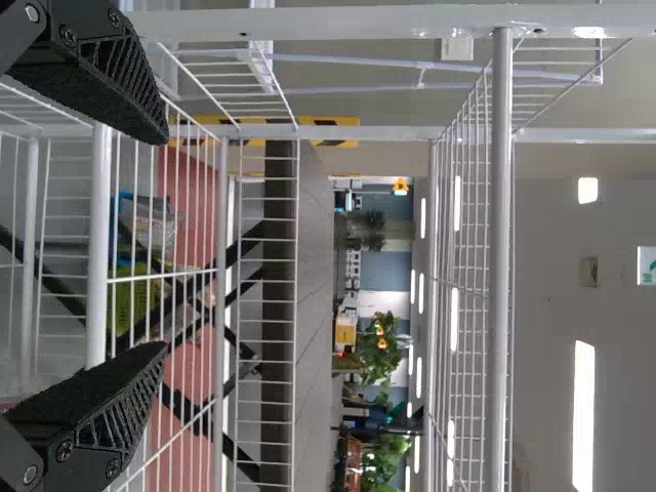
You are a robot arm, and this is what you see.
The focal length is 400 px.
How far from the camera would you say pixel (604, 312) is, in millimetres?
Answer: 2347 millimetres
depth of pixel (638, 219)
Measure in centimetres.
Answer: 223.9 centimetres
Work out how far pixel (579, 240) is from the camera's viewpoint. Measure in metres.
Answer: 2.356 metres
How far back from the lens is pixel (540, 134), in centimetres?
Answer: 50.0 centimetres
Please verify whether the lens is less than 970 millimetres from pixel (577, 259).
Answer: no
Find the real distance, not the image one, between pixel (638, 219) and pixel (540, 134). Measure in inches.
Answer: 89.9 inches
